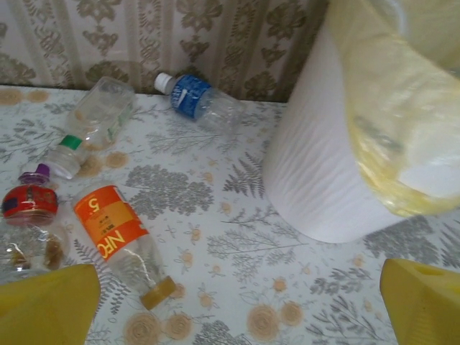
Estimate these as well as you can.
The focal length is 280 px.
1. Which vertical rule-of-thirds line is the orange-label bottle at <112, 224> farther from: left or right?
right
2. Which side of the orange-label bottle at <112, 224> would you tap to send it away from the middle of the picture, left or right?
right
